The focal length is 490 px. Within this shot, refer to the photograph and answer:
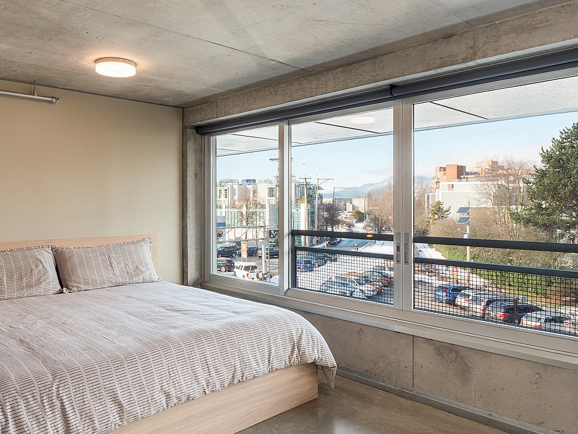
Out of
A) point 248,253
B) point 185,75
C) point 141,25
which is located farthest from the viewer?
point 248,253

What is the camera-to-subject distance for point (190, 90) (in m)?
4.58

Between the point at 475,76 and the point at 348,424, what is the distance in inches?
93.3

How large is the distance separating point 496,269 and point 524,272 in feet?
0.56

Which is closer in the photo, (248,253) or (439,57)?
(439,57)

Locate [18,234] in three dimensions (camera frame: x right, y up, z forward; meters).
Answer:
(-2.38, -0.15, 4.13)

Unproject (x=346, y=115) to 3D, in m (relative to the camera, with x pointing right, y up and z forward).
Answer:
(0.47, 0.86, 4.17)

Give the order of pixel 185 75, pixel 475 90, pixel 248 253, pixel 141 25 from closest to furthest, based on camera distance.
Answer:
pixel 141 25, pixel 475 90, pixel 185 75, pixel 248 253

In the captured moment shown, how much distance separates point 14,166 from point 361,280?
10.2 ft

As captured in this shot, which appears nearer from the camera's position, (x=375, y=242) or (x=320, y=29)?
(x=320, y=29)

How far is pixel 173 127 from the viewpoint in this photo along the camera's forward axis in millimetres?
5291

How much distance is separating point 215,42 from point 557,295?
266 centimetres

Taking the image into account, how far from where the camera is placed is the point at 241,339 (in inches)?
117

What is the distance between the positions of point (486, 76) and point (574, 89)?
49 centimetres

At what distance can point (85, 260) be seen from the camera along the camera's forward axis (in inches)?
163

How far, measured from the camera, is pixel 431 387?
3.50m

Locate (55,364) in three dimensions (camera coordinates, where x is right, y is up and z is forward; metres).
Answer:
(-1.13, -0.71, 2.30)

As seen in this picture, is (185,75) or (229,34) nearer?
(229,34)

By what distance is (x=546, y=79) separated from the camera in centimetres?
309

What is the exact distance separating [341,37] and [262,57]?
0.67 metres

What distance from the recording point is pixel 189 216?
5.38m

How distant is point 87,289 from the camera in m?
4.03

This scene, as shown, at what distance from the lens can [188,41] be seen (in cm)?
319
